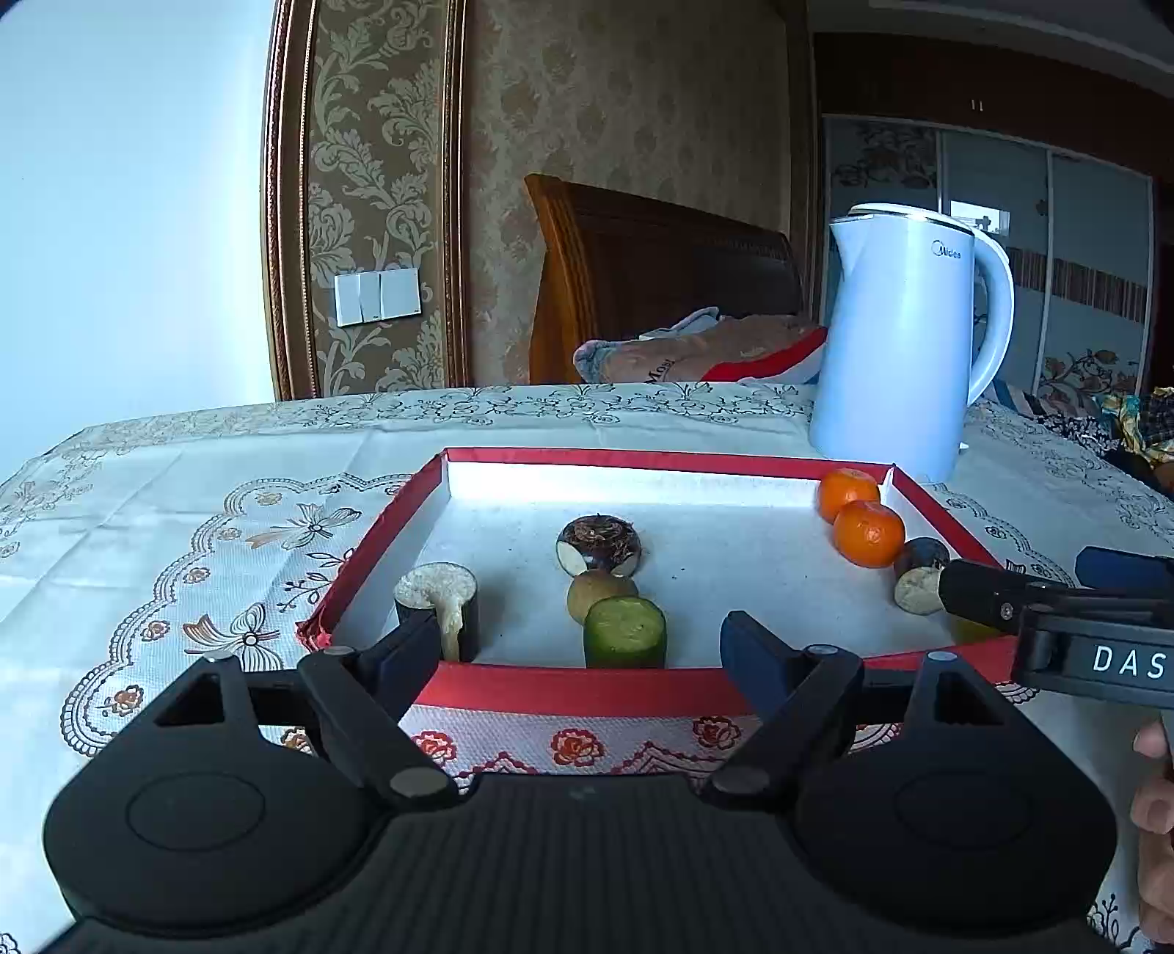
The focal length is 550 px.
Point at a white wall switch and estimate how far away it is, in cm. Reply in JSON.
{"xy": [397, 282], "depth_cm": 91.4}
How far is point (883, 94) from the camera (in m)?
2.468
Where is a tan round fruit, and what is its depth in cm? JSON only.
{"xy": [596, 584], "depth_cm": 23.7}
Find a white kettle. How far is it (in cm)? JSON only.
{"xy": [899, 382], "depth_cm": 39.4}
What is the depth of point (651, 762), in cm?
17.8
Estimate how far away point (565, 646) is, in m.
0.233
